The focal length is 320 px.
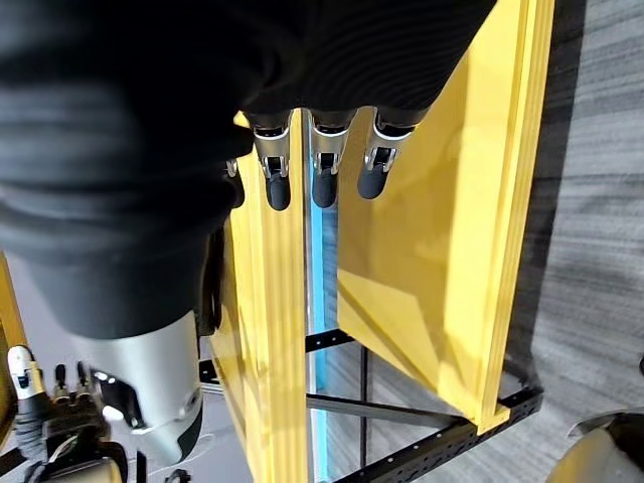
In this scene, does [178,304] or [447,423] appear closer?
[178,304]

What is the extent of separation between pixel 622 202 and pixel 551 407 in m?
0.343

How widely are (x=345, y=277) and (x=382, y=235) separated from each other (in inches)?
6.97

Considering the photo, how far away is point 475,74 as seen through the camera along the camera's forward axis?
39.1 cm

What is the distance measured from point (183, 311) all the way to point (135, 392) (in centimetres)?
2.4

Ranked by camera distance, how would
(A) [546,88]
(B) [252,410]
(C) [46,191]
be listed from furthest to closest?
(A) [546,88], (B) [252,410], (C) [46,191]

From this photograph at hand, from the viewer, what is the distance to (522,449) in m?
0.587

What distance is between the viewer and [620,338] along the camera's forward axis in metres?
0.441

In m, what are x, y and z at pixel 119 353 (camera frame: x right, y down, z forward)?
(-0.040, 0.020, 0.067)

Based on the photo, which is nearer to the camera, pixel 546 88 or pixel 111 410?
pixel 111 410

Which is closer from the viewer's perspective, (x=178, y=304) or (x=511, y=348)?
(x=178, y=304)

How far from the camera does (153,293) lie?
62 mm

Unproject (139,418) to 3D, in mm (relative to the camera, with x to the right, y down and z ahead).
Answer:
(-41, 40, 78)

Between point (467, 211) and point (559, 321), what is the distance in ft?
0.845

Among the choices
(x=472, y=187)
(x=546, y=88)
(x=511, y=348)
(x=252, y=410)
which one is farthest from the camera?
(x=511, y=348)

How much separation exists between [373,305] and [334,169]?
52.1 centimetres

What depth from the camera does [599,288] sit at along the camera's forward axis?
17.91 inches

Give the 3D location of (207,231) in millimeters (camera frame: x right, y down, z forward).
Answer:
(-20, -5, 63)

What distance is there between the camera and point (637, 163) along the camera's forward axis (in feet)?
1.307

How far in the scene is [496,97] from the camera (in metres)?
0.373

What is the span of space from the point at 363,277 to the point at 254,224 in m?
0.448

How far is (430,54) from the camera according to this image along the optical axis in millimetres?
70

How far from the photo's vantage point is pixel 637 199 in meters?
0.405
